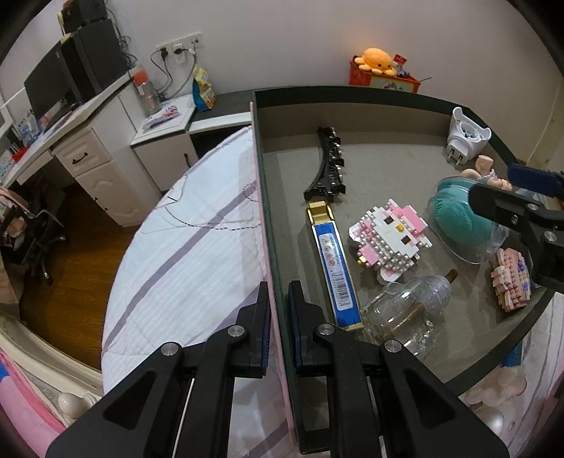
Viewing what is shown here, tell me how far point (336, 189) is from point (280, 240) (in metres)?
0.06

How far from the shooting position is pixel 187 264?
0.14 meters

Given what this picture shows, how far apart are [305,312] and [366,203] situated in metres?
0.11

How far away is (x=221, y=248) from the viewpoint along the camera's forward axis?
0.488ft

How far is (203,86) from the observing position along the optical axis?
2.610 ft

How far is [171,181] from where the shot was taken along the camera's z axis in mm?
1020

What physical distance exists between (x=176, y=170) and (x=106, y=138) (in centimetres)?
40.5

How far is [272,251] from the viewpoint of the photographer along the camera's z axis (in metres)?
0.09

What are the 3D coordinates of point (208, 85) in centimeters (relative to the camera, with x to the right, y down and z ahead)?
(-32.4, -69.8, 82.3)

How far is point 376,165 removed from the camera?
176 millimetres

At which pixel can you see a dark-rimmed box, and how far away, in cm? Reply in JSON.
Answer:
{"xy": [278, 197], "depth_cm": 16.3}

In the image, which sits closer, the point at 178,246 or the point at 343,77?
the point at 178,246

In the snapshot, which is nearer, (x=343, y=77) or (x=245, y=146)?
(x=245, y=146)

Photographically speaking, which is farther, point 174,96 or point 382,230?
point 174,96

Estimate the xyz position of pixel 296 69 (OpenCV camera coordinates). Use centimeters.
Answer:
(10.0, -83.4, 88.8)

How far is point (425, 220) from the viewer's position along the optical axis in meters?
0.14

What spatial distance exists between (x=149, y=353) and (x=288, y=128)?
0.720 feet

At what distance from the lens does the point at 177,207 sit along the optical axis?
0.564 ft
